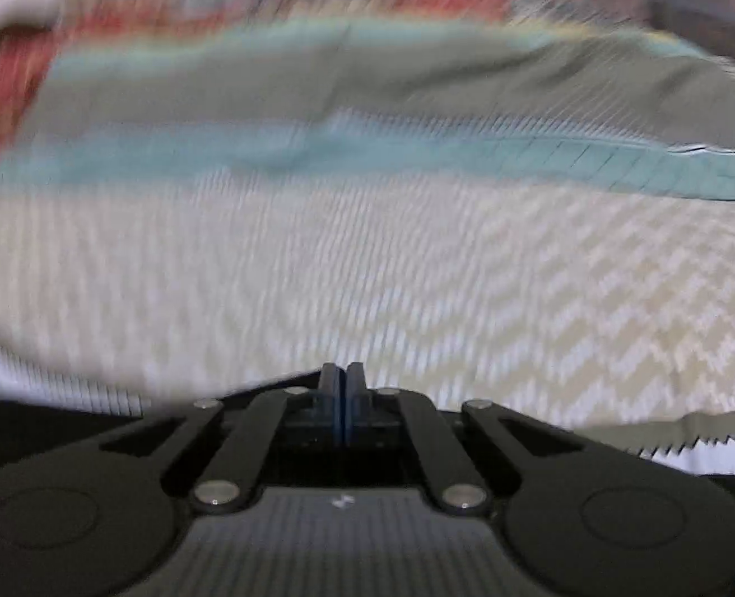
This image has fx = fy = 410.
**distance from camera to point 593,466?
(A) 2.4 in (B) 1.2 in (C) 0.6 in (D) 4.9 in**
A

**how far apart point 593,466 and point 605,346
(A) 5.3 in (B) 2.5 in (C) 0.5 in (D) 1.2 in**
A

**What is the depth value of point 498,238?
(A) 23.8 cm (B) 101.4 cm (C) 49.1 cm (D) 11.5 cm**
A

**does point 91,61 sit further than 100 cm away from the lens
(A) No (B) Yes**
A

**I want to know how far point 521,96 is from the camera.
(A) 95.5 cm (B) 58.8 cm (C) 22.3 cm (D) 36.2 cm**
D

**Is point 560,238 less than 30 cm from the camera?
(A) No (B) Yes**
B

